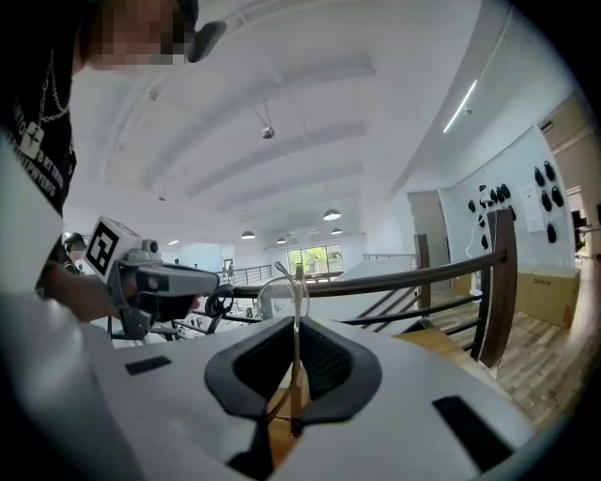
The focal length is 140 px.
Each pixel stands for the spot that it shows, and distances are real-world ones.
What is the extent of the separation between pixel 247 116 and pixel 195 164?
6.196 ft

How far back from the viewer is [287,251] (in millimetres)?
5925

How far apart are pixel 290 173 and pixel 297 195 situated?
1.241 meters

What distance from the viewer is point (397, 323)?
1747 mm

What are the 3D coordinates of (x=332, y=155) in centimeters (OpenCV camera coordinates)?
(78.8, -227.0, 319.7)

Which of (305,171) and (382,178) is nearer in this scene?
(382,178)

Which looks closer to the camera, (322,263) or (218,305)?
(218,305)

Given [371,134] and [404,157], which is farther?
[371,134]

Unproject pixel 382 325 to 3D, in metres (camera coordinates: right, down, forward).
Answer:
(1.224, 1.211, 1.818)

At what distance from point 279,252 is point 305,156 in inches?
154.67

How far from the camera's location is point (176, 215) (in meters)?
4.436

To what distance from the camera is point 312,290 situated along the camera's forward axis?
0.732 m

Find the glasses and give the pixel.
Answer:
(283, 294)

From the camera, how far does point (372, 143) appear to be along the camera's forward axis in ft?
7.664

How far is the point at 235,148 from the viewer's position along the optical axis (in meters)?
2.620

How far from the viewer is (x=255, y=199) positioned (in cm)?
485.2

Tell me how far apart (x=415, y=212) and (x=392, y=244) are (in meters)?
0.947

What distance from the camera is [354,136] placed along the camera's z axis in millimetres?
2607
